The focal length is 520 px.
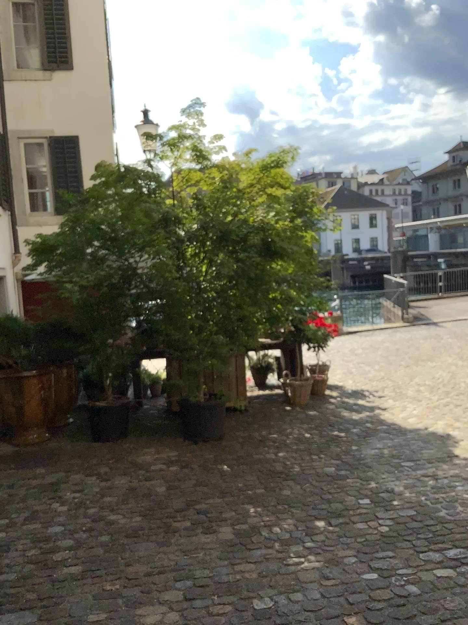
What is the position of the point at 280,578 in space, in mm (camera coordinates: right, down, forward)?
(226, 1333, 2605)

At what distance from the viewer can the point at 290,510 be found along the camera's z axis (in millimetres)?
3420

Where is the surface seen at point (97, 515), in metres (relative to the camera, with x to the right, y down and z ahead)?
(-0.91, 1.35, 3.47)

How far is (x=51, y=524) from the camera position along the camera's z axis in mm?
3344

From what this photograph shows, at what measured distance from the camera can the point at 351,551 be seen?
2840 mm

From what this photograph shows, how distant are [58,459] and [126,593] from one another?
2500mm

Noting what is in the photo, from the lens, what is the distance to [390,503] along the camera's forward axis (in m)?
3.46

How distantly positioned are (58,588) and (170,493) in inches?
49.7

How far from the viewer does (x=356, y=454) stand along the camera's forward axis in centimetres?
447

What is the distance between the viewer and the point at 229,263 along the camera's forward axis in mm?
4754

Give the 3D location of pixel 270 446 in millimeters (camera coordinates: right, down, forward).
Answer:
(327, 1247, 4797)

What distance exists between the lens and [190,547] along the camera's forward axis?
2.98 meters

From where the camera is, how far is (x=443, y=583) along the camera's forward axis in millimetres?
2506

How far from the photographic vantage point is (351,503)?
3.49 m
